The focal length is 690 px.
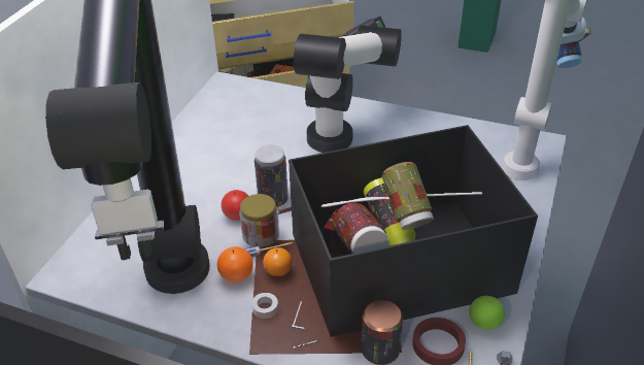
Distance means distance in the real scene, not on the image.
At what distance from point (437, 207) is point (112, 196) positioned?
883 mm

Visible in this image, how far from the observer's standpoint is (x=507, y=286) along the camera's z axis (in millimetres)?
1421

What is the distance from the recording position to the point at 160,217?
1.362 metres

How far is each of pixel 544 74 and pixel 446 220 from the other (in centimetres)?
38.0

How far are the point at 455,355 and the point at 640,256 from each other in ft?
1.371

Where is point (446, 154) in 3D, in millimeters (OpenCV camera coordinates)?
(275, -62, 1556)

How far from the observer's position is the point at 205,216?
5.377ft

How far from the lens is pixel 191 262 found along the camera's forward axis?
1467 millimetres

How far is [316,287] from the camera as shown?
1.408 m

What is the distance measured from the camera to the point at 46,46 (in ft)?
4.547

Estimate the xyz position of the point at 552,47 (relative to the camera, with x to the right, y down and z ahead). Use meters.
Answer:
(0.479, -0.279, 1.488)

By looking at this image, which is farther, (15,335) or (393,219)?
(393,219)

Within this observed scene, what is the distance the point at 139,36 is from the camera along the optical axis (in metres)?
1.179

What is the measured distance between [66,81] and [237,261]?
533 millimetres

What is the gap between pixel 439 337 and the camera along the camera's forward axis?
1.365 meters

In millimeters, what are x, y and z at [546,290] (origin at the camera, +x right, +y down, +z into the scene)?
(780, 376, 2455)

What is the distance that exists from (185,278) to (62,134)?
621 millimetres

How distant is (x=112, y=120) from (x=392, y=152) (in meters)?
0.749

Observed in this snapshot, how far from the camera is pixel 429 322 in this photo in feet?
4.476
